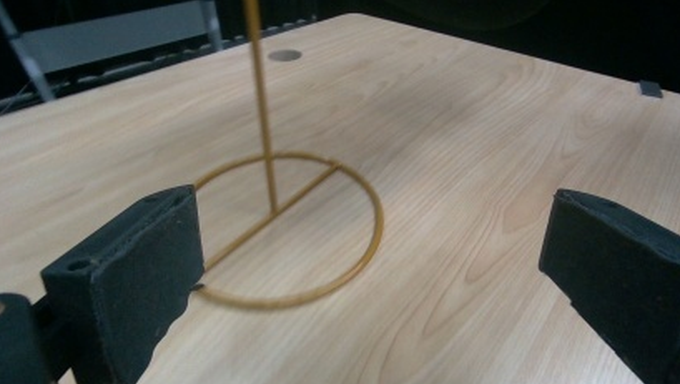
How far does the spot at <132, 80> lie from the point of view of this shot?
18.2 in
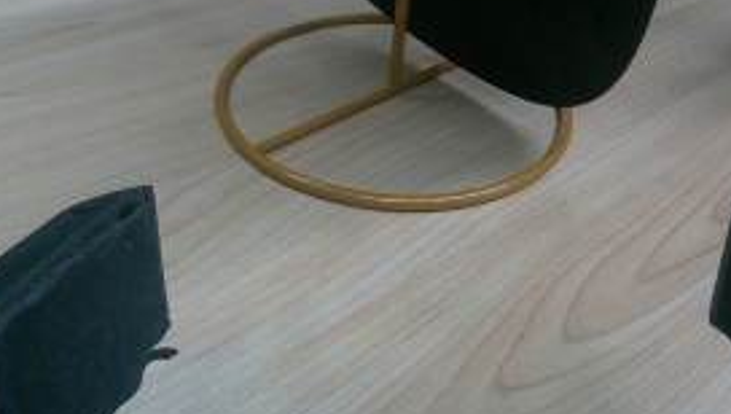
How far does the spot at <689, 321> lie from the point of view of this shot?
7.0 in
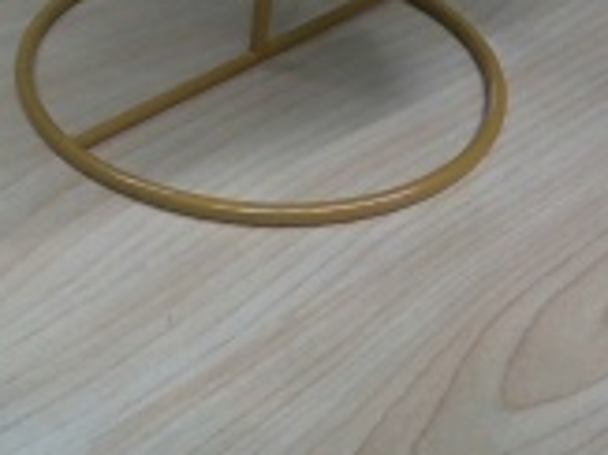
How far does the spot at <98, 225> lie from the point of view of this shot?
8.2 in
